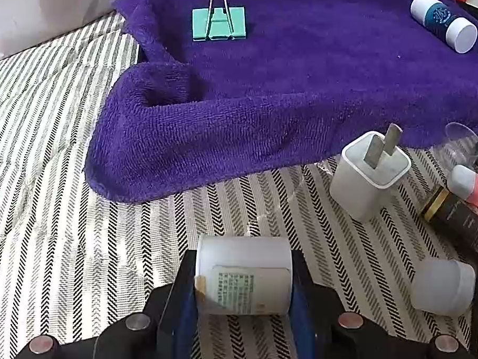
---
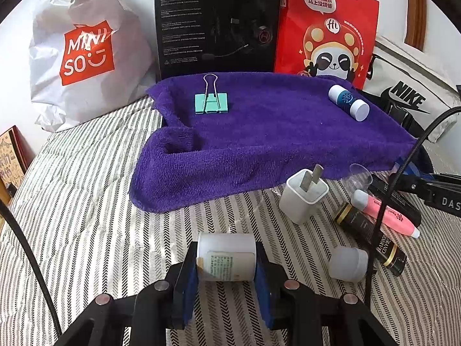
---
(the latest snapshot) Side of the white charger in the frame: right.
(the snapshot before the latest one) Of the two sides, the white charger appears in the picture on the right.
